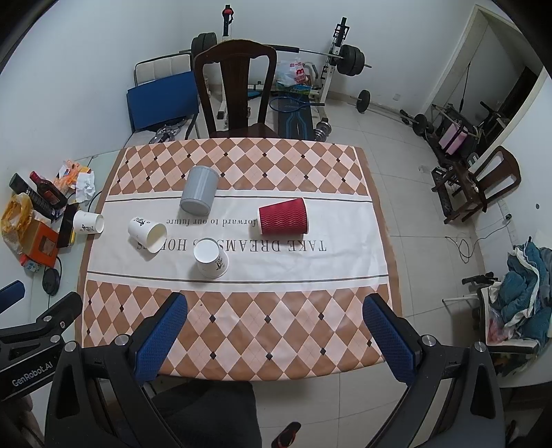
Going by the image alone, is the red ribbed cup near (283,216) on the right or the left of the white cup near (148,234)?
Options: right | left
right
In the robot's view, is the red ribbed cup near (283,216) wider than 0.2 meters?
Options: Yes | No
No
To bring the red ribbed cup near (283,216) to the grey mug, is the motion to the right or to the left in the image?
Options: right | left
left
